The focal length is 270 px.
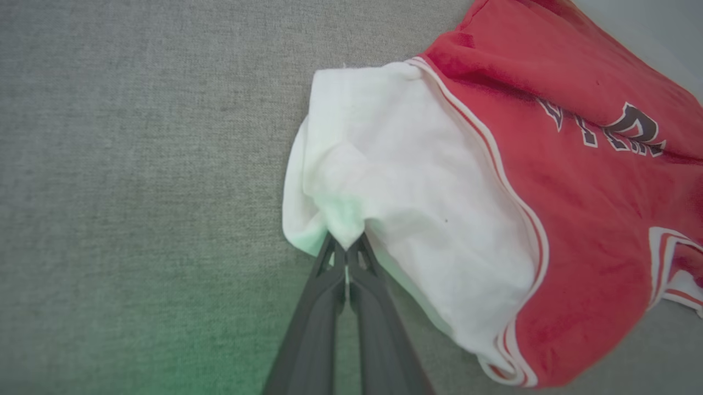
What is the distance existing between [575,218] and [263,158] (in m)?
0.16

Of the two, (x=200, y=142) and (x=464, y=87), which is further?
(x=464, y=87)

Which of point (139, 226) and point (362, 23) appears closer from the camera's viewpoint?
point (139, 226)

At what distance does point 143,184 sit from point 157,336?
0.05m

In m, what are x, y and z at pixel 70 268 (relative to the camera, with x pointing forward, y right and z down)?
(0.086, -0.094, 0.027)

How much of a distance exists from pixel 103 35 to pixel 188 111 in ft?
0.19

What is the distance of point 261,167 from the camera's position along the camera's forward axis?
4.39 inches

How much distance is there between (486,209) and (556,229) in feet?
0.15

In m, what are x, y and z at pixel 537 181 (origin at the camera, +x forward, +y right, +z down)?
(0.145, 0.102, -0.003)

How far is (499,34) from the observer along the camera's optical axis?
17.4 centimetres

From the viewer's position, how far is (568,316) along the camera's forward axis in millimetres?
126

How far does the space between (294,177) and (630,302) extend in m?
0.18

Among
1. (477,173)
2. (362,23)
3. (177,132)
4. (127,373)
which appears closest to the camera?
(127,373)

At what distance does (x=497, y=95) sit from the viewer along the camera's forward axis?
0.516 ft

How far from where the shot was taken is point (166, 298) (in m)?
0.09

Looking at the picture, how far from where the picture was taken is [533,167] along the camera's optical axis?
0.14 m

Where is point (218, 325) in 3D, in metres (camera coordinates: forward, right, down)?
(0.093, -0.046, 0.048)

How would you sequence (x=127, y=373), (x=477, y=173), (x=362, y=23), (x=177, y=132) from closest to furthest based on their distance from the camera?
(x=127, y=373)
(x=177, y=132)
(x=477, y=173)
(x=362, y=23)

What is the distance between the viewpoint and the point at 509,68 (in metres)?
0.15

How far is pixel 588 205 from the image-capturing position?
14.7 centimetres

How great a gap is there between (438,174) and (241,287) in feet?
0.31

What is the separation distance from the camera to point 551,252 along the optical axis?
132 millimetres
